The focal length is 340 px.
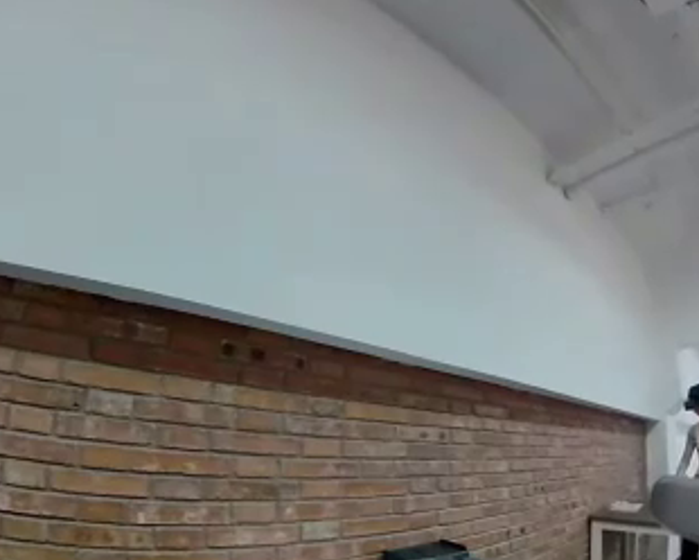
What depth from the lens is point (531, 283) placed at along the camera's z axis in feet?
4.868

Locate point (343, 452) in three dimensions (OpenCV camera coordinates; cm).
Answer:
(-3.7, 49.6, 93.0)

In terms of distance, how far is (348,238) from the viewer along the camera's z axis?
3.498ft

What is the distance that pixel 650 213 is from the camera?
8.010ft

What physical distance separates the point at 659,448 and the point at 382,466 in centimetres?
280.2

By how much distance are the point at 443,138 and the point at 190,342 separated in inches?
50.88

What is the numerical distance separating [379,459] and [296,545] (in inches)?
14.18

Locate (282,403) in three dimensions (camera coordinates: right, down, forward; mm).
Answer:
(-195, 326, 925)

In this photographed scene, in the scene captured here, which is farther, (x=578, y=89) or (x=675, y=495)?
(x=578, y=89)

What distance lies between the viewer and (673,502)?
70mm

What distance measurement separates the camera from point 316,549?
2.527ft

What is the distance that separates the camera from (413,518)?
918 millimetres

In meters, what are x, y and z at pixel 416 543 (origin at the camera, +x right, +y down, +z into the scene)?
(0.171, 0.844, 0.879)

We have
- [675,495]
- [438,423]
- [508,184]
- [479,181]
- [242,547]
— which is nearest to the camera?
[675,495]

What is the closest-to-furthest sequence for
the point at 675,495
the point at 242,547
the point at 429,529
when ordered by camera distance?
the point at 675,495
the point at 242,547
the point at 429,529

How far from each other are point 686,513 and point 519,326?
139.0cm

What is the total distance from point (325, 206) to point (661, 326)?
10.906ft

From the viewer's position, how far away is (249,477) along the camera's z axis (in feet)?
2.625

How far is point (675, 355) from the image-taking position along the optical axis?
217.8 cm

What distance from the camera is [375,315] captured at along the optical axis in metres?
1.001

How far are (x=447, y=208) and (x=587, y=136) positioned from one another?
5.305 feet

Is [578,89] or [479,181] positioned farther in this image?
[578,89]
